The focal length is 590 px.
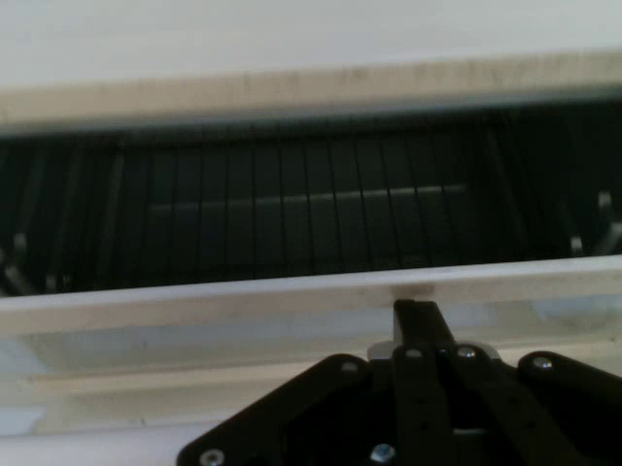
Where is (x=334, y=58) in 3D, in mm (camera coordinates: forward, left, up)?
(208, -8, 61)

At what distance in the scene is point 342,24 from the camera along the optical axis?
21.6 centimetres

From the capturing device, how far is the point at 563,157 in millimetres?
420

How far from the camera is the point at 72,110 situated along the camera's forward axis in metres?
0.211

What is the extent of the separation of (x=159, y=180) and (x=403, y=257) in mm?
224

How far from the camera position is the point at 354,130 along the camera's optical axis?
545 millimetres

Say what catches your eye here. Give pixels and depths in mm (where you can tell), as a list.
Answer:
- dark oven rack [311,203]: 500 mm
- handle bar [195,398]

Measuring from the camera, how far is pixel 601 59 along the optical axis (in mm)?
209

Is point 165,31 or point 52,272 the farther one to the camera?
point 52,272

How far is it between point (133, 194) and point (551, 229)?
0.340m

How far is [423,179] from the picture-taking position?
510mm

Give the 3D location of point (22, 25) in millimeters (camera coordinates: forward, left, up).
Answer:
(220, 107, 77)

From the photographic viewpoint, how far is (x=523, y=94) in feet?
0.718

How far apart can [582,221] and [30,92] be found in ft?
1.103

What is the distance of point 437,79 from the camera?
212 millimetres

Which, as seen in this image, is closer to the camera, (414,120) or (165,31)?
(165,31)

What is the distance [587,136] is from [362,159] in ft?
0.639

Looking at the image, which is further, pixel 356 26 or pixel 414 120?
pixel 414 120
